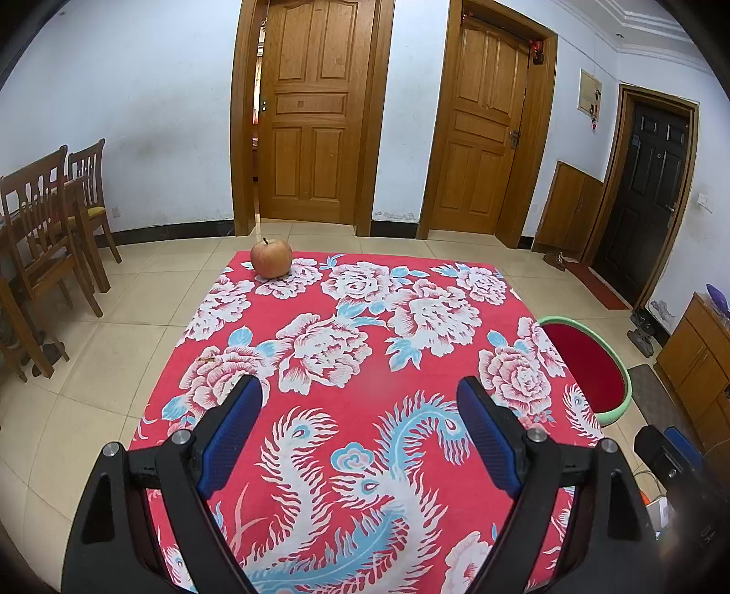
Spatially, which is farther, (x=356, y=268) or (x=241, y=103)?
(x=241, y=103)

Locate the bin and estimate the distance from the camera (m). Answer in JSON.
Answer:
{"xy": [588, 361], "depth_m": 0.433}

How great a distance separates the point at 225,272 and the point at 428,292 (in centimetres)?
36.0

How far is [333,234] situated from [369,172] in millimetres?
521

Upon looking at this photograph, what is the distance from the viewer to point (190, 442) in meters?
0.066

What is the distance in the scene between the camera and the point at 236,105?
51.87 inches

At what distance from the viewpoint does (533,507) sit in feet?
0.144

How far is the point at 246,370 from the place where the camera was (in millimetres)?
295

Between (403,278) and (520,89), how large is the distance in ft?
7.849

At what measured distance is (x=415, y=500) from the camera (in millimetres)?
195

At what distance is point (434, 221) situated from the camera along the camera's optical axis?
7.313 ft

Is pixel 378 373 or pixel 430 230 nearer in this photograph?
pixel 378 373

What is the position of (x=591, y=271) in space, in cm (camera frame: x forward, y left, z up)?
(212.7, -233.2, 31.4)

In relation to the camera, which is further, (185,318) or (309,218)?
(309,218)

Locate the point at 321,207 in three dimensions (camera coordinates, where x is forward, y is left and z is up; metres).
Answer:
(2.082, 0.316, 0.737)

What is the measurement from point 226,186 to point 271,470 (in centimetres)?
192.1

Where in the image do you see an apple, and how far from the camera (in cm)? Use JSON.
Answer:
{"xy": [271, 258], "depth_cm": 42.2}

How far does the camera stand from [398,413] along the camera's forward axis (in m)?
0.271

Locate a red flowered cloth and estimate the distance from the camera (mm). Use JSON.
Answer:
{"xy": [365, 365], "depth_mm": 322}

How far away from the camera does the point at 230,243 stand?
1.780 m
